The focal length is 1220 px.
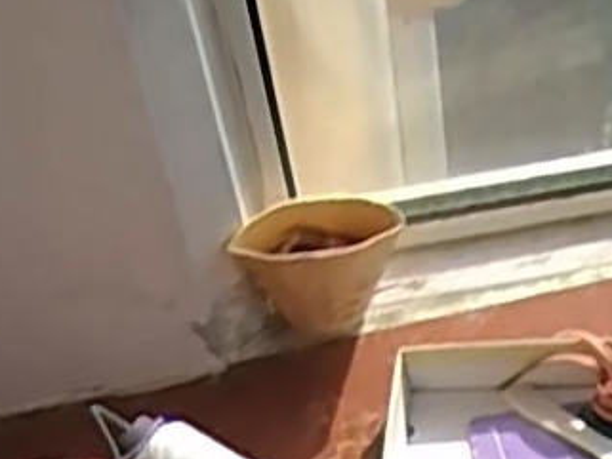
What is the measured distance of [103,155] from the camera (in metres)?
0.606

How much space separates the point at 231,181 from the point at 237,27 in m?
0.081

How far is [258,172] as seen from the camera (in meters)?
0.666

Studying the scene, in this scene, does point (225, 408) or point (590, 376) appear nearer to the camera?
point (590, 376)

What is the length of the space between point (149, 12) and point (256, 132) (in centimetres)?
11.6

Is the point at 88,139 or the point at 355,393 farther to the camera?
the point at 355,393

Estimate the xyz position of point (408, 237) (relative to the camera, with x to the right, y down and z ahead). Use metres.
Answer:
(0.062, 0.005, 0.731)

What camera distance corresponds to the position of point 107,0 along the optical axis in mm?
490

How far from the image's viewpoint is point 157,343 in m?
0.694

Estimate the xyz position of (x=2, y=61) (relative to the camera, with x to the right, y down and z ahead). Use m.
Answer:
(-0.123, -0.069, 0.509)

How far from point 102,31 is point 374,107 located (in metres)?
0.667

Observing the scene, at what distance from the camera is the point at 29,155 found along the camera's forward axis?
1.954ft

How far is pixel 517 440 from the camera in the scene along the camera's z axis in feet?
2.150

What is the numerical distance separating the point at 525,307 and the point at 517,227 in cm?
5.0

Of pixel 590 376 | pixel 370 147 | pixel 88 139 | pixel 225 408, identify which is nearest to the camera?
pixel 88 139

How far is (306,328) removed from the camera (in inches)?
28.17

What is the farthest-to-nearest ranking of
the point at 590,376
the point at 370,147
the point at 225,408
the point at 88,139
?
the point at 370,147 → the point at 225,408 → the point at 590,376 → the point at 88,139

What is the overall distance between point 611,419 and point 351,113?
21.77 inches

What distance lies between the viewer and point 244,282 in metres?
0.691

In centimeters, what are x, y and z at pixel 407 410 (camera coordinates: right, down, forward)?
(5.5, 9.8, 66.9)

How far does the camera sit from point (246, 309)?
708 mm

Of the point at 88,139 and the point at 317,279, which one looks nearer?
the point at 88,139

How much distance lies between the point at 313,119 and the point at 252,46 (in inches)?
18.64
